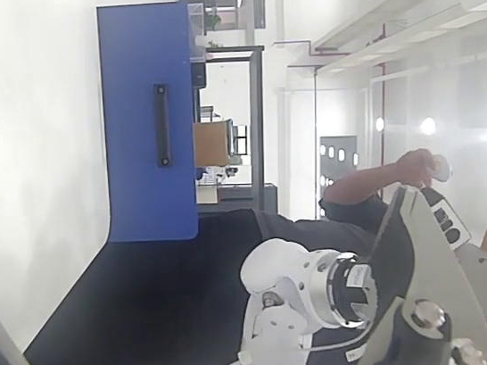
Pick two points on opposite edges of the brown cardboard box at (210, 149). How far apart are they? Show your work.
Physical span ≈ 8.1 cm
Edge pixels: (210, 122), (211, 165)
Span in the image = √((211 - 210)² + (165 - 122)²) = 43 px
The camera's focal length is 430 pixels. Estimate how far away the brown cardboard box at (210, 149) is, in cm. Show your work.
Distance = focal length · physical span / span in the image = 430 · 8.1 / 43 = 81.0 cm
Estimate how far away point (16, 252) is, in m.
0.385
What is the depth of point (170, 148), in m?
0.730
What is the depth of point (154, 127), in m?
0.721
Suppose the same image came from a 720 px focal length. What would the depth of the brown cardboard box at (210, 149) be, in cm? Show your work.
Distance = focal length · physical span / span in the image = 720 · 8.1 / 43 = 135.6 cm
